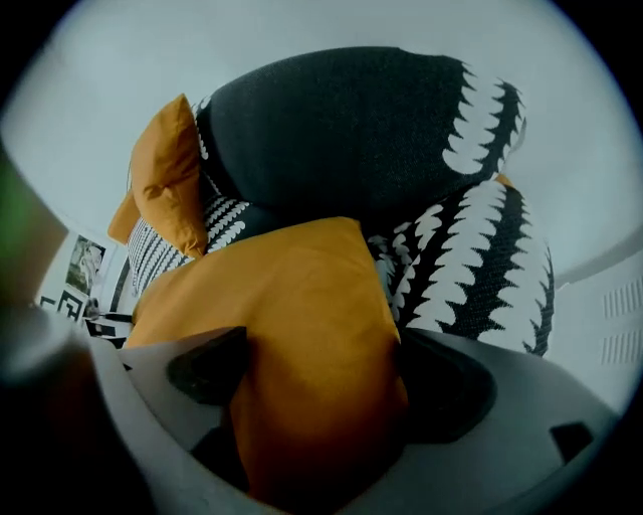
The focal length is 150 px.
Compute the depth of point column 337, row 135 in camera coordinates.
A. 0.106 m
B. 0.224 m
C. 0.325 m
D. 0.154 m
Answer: D
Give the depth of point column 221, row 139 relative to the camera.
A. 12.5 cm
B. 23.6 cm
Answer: B
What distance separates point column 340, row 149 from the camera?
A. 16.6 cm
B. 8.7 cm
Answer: A
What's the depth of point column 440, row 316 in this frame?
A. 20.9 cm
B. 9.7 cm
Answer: B
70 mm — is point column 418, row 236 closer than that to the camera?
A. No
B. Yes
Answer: A
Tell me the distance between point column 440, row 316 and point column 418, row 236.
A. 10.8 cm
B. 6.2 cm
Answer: A
